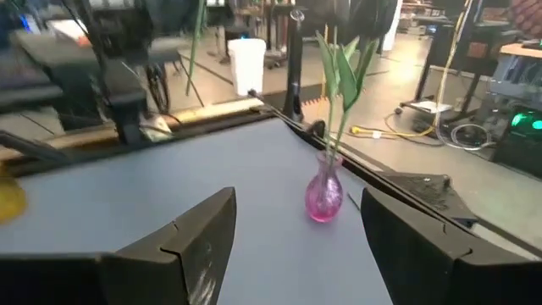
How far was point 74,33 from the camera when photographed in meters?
0.953

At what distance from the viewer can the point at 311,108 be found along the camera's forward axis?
317.0 cm

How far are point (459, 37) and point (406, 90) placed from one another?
157.7 centimetres

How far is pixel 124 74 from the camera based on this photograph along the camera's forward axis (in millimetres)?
548

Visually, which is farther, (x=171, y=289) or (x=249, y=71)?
(x=249, y=71)

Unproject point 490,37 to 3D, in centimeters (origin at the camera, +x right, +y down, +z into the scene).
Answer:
(190.4, -103.1, 237.9)

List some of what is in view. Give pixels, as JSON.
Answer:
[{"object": "pink glass vase", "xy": [324, 196]}]

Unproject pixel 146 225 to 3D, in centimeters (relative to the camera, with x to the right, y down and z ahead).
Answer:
(-20.0, 11.0, 42.0)

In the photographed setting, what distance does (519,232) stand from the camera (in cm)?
160.2

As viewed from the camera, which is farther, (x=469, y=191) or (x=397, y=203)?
(x=469, y=191)

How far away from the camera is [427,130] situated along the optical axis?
8.893 ft

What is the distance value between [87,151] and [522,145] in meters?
2.838

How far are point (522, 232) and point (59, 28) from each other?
252.4 cm

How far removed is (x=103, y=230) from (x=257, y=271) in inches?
9.59

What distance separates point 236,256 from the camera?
14.89 inches

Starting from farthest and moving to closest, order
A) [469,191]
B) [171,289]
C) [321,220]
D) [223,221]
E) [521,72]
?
[521,72] → [469,191] → [321,220] → [223,221] → [171,289]

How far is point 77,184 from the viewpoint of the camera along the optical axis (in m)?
0.494

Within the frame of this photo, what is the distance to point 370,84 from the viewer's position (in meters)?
4.070
